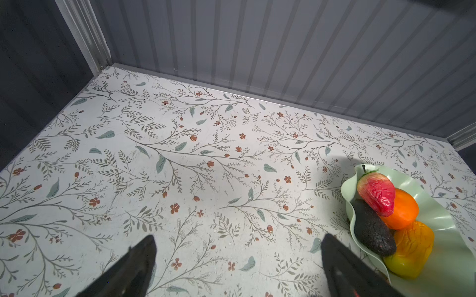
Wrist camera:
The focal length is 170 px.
Which way should the camera turn, right or left, for the near-black avocado to still be visible after whatever is at the centre of the current view has left the frame? right
After mirroring the image left-to-right, on which side of the gripper, left or right, would the red fruit at (375, 188) sit? left
If the robot was trying to centre the orange at (404, 215), did its aim overshoot to the right? no
With a dark bar growing down from the image's top, would the wrinkled yellow-orange gourd stay uncovered longer than the red fruit at (375, 188)? yes
A hand reaching in from which edge of the photo is more likely to knock the wrinkled yellow-orange gourd, right or left? right
